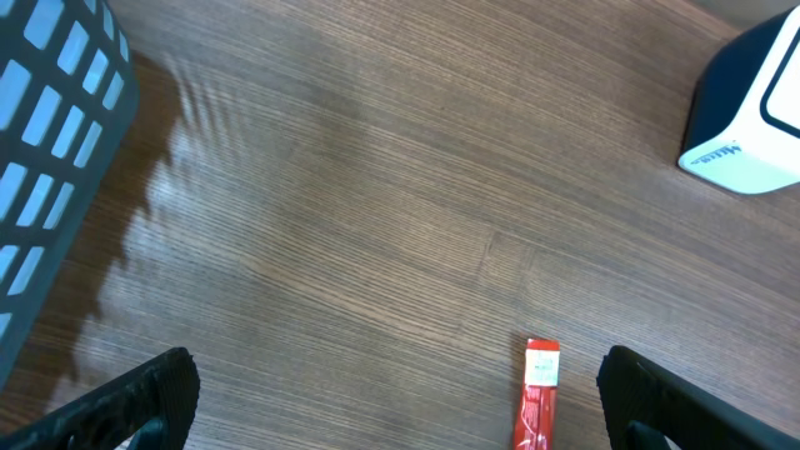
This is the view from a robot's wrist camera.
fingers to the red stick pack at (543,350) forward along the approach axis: 164 mm
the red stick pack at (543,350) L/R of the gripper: right
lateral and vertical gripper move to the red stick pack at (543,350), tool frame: right 108 mm, down 149 mm
